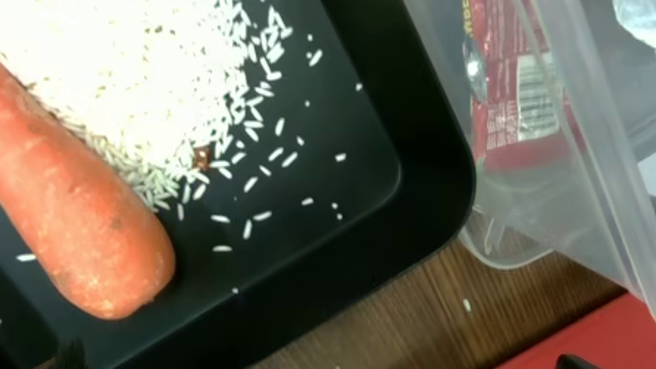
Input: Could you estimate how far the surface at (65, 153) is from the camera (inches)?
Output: 5.6 in
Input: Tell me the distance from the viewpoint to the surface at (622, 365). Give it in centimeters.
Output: 23.5 cm
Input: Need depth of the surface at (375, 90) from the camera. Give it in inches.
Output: 7.2 in
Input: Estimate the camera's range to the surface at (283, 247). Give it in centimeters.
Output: 18.7 cm
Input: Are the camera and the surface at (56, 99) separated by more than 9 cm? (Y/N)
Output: Y
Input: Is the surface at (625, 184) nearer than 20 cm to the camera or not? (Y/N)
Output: Y
